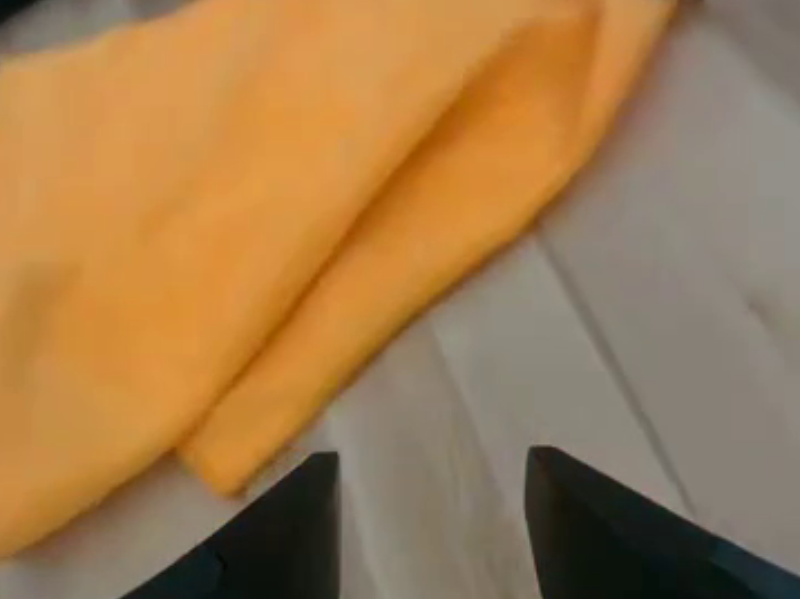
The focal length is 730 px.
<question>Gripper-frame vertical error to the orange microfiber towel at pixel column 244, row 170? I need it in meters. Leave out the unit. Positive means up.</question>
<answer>0.027</answer>
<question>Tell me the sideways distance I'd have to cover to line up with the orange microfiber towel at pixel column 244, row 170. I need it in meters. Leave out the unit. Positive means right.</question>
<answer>-0.057</answer>
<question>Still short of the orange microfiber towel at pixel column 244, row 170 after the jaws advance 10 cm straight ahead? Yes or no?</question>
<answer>yes</answer>
